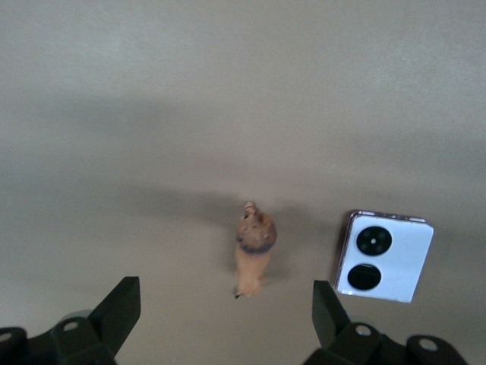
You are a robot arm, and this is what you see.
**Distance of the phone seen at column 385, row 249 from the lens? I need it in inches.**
~10.9 inches.

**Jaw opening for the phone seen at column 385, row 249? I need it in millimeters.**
~76 millimeters.

